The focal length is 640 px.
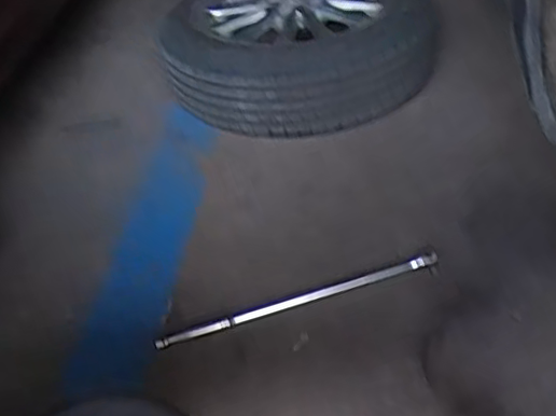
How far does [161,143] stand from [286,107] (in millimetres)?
347

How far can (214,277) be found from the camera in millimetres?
1122

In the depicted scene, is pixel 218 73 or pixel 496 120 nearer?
pixel 496 120

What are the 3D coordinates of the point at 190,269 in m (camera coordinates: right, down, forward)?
(-0.150, 0.108, 1.140)

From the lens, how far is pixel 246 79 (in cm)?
120.6

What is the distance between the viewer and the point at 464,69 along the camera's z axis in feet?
3.966

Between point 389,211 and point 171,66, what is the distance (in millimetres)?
602

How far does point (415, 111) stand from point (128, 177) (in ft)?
2.058

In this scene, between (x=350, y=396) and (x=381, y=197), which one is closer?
(x=350, y=396)

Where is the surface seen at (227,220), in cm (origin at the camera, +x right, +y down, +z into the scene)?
(-8.8, 2.3, 117.5)

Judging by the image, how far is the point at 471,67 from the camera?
119.5 centimetres

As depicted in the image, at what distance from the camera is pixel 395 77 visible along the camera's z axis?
4.025 ft

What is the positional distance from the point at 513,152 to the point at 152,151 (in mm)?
787

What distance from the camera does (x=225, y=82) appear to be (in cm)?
123.8

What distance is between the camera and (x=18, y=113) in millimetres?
1516

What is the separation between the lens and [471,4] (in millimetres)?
1177

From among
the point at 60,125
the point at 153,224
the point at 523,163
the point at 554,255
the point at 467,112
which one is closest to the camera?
the point at 554,255

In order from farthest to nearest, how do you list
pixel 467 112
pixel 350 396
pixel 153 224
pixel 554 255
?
pixel 153 224, pixel 467 112, pixel 554 255, pixel 350 396

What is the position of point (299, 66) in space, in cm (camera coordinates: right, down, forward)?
(4.1, -26.2, 118.9)

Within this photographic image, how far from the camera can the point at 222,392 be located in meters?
0.875

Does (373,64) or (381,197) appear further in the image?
(373,64)

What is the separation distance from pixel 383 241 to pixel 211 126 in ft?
1.452

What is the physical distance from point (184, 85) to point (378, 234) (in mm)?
540
